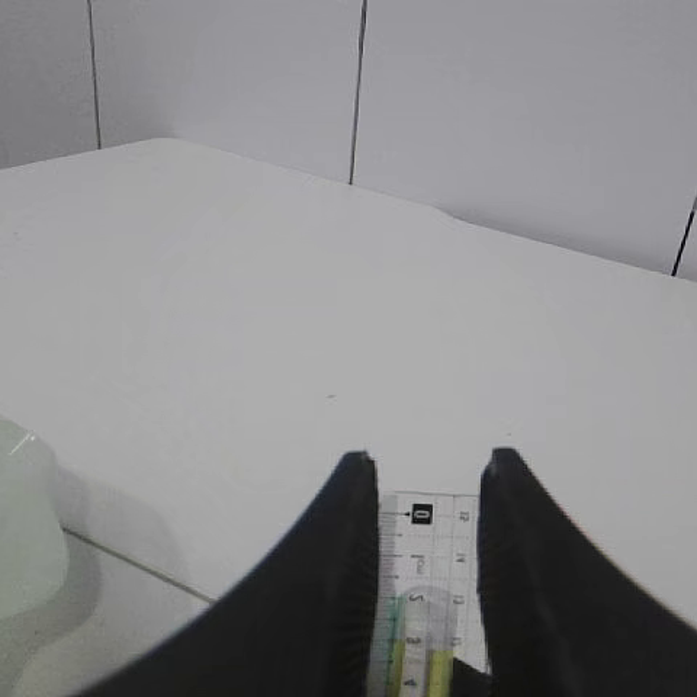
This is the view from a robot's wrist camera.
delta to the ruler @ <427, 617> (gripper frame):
right by 0.001 meters, then down by 0.067 meters, then forward by 0.031 meters
